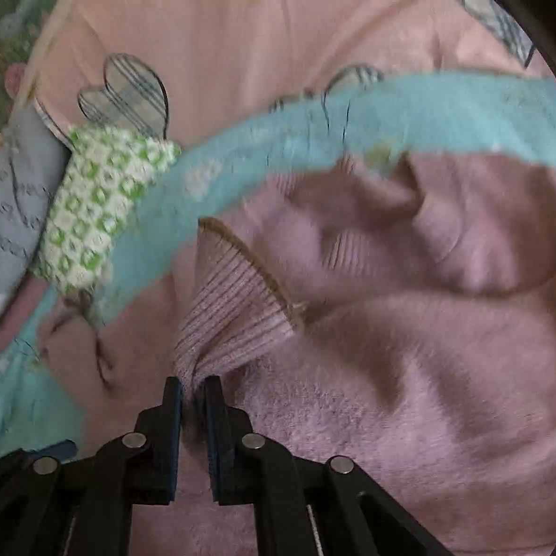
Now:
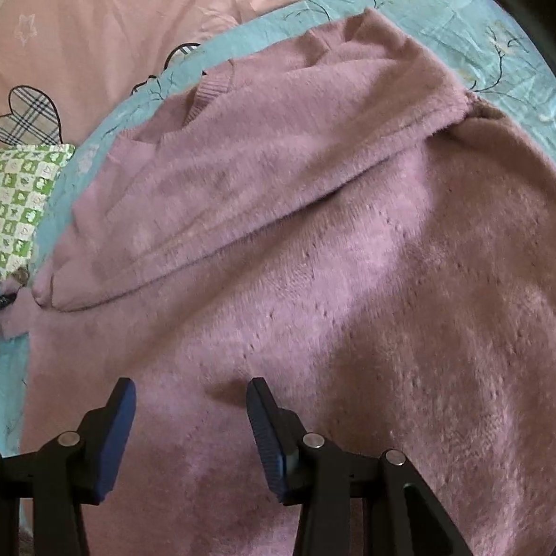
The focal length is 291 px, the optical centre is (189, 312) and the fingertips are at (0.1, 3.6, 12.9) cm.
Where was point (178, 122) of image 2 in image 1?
[367, 217]
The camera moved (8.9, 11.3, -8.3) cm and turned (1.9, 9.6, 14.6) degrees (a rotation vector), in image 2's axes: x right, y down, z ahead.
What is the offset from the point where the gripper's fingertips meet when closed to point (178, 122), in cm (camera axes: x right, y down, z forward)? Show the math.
Same point in image 1: (367, 217)
Lens distortion: too large to triangulate
Depth by eye ≈ 24.6 cm
Right of the camera ≈ -1.1 cm
Down from the camera ≈ -19.1 cm
Offset = (right, down, depth) − fingertips = (-1.1, -19.1, 24.6) − (0.1, 3.6, 12.9) = (-1.2, -22.7, 11.7) cm
Between the fingers? no
